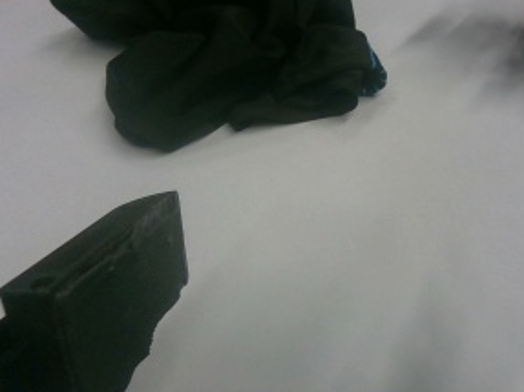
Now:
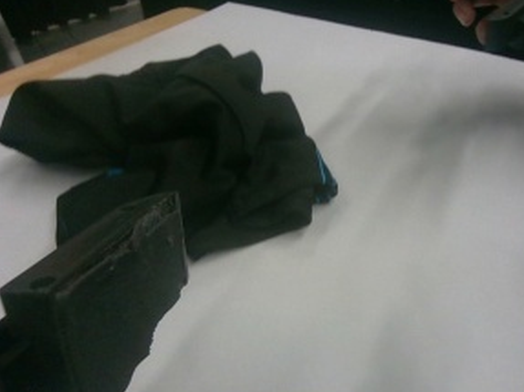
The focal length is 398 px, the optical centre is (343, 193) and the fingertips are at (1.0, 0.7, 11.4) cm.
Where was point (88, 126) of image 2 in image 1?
out of view
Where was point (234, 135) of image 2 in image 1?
[287, 1]
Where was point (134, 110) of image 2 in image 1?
out of view
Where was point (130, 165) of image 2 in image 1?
[179, 26]
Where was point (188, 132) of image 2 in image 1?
out of view
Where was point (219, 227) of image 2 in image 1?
[265, 102]
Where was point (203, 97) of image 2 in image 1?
out of view
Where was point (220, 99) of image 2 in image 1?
out of view
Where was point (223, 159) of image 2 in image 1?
[274, 25]
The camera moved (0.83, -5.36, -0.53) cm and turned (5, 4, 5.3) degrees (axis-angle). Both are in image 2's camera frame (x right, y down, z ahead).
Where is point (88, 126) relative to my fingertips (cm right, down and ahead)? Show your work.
Match in image 1: out of view, so can't triangulate
Depth ~ 27.1 cm
Right of the camera ~ -17.6 cm
Down from the camera ~ -4.6 cm
Offset = (right, down, depth) - fingertips = (-17.6, -4.6, 27.1) - (1.0, 0.7, 11.4) = (-18.6, -5.3, 15.7) cm
Would the fingertips close on that exact spot? no
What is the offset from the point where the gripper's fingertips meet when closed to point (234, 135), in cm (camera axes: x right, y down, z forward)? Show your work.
Match in image 1: (287, 1)
Lens distortion: small
Corrected for the turn = (287, 1) rotated by (-5, -4, -5.3) degrees = (245, 47)
Shift in y = 47 - 135 = -88 px
Pixels from centre = 47 - 193 = -146 px
Depth = (focal length * move down - pixels from centre * move ahead) / shift = (398 * (-5.36) - (-146) * (-0.53)) / (-88) = (-2133.28 - 77.38) / (-88) = -2210.66 / (-88) = 25.1 cm
Right of the camera = (x - centre x) * depth / focal length = (234 - 343) * 25.1 / 398 = -6.9 cm
Down from the camera = (y - centre y) * depth / focal length = (135 - 193) * 25.1 / 398 = -3.7 cm
Offset = (right, down, depth) - fingertips = (-6.9, -3.7, 25.1) - (1.0, 0.7, 11.4) = (-7.9, -4.4, 13.7) cm
Would the fingertips close on that exact spot? no
